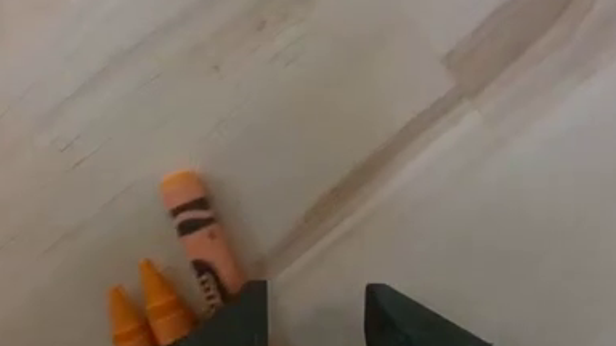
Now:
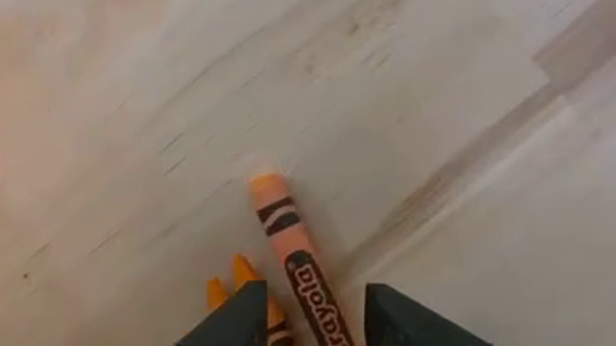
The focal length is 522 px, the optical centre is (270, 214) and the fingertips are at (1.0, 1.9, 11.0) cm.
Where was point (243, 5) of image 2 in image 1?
out of view
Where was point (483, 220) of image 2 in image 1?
[395, 223]
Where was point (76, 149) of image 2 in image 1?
out of view
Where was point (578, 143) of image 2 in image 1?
[485, 146]
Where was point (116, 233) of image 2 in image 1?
[11, 238]
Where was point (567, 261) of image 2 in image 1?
[476, 265]
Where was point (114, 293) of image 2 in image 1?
[9, 305]
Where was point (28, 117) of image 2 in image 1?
out of view
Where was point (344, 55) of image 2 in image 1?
[252, 51]
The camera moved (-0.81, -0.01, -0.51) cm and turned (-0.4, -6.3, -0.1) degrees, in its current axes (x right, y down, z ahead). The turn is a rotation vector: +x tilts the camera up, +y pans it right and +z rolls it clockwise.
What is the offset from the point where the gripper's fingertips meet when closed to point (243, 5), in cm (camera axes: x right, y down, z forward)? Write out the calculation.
In image 1: out of view, so can't triangulate
Estimated depth ≈ 12.4 cm
Right of the camera = (x - centre x) × depth / focal length = (243 - 270) × 12.4 / 522 = -0.6 cm
Down from the camera = (y - centre y) × depth / focal length = (5 - 214) × 12.4 / 522 = -5.0 cm
From the fingertips = (right, down, depth) - fingertips = (-0.6, -5.0, 12.4) - (1.0, 1.9, 11.0) = (-1.6, -6.9, 1.4) cm
Would the fingertips close on that exact spot? no
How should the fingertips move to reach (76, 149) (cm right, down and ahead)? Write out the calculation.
In image 1: out of view, so can't triangulate
Estimated depth ≈ 13.6 cm
Right of the camera = (x - centre x) × depth / focal length = (76 - 270) × 13.6 / 522 = -5.1 cm
Down from the camera = (y - centre y) × depth / focal length = (149 - 214) × 13.6 / 522 = -1.7 cm
From the fingertips = (right, down, depth) - fingertips = (-5.1, -1.7, 13.6) - (1.0, 1.9, 11.0) = (-6.1, -3.6, 2.6) cm
Would the fingertips close on that exact spot? no
